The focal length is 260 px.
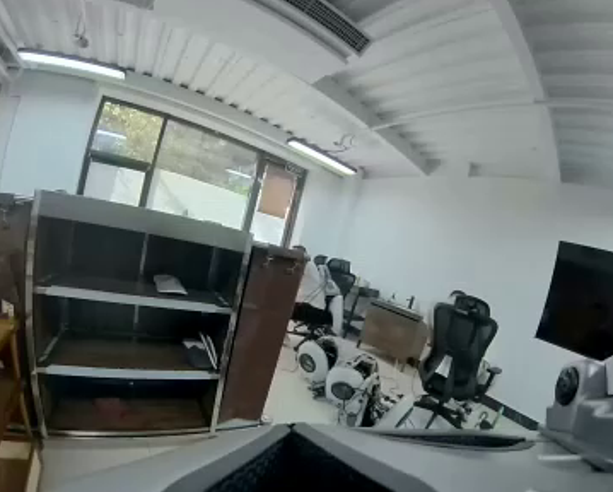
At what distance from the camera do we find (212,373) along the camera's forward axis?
94.0 cm

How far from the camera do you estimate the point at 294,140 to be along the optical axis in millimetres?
3347

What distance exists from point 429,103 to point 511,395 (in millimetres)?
3360

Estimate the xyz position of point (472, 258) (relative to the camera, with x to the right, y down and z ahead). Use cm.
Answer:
(218.8, 9.4, 315.4)

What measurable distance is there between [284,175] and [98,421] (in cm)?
449.5

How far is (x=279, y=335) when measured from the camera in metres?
1.11

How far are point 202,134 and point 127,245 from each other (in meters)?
3.32

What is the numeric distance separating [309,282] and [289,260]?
5.788 feet

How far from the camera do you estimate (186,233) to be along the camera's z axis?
2.738ft

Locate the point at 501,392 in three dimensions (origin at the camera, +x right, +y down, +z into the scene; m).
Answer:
(2.363, 1.588, 2.350)

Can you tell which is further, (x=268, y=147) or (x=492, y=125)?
(x=268, y=147)

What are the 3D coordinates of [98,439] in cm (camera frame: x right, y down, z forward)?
(-85.5, 75.3, 65.7)

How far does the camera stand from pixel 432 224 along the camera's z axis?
3.68m

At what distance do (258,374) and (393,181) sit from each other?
13.485 feet

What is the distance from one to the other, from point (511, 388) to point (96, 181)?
5862 millimetres

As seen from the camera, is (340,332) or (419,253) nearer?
(340,332)

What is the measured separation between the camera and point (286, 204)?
187.94 inches

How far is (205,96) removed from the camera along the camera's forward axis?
338.4 centimetres

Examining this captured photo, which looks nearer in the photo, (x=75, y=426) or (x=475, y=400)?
(x=75, y=426)

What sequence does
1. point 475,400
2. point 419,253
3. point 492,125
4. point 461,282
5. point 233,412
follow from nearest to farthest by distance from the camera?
point 233,412, point 475,400, point 492,125, point 461,282, point 419,253

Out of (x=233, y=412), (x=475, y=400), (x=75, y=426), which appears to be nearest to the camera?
(x=75, y=426)

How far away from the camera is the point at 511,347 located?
2.47 metres

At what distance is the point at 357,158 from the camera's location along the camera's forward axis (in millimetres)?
4378
